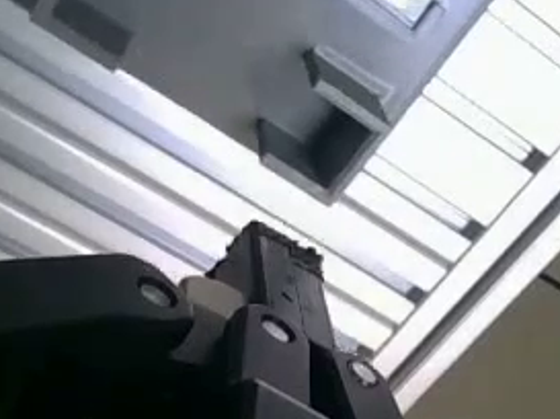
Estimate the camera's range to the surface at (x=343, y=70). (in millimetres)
322 mm or so.
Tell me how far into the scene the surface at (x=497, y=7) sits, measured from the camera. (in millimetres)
Approximately 326 mm.
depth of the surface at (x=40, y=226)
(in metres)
It's about 0.35 m away.
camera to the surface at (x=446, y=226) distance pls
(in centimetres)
That's 37 cm.
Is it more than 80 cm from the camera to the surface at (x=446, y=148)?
no
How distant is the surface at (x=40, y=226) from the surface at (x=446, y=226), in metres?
It's about 0.18 m.
